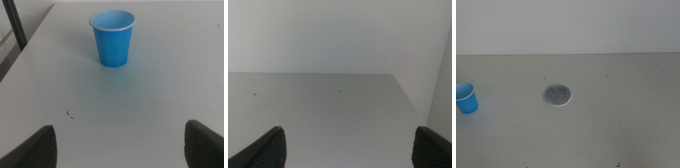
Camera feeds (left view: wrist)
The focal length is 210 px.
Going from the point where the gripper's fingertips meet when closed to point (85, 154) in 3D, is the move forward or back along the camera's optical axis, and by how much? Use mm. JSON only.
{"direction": "forward", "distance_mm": 128}

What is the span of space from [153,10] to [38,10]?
33.6 cm

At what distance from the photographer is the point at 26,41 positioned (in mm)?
453

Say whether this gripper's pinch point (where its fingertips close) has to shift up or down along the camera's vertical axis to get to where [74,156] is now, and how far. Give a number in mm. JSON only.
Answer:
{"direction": "down", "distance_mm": 53}

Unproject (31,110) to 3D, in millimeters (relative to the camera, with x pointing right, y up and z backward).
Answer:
(-115, -38, -303)

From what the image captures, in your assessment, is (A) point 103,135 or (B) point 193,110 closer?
(A) point 103,135

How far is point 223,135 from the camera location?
25.8 cm

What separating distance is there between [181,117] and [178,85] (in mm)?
66

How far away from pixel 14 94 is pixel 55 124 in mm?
97

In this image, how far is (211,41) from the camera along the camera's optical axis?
42.5 cm

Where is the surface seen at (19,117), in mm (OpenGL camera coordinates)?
(-127, -47, -294)

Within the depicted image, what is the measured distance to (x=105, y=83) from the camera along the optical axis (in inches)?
13.49

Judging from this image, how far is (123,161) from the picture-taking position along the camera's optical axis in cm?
23.9

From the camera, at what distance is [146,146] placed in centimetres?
25.1

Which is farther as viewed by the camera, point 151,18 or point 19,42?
point 151,18

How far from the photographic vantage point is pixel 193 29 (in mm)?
467

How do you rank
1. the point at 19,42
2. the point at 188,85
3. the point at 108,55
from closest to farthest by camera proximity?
the point at 188,85, the point at 108,55, the point at 19,42

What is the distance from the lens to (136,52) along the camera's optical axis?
16.04 inches

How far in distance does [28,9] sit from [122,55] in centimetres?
41.1

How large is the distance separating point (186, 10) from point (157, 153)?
0.427 metres

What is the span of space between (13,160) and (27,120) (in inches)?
8.81

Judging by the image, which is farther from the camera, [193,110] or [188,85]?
[188,85]

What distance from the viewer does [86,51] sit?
0.419m

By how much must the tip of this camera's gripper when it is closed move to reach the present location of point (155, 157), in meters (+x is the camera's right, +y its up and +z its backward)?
(0.043, -0.052, -0.122)

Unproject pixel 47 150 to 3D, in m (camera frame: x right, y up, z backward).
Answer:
(-0.032, -0.033, -0.105)

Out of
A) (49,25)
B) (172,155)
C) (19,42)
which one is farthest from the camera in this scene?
(49,25)

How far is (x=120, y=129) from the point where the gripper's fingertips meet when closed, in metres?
0.155
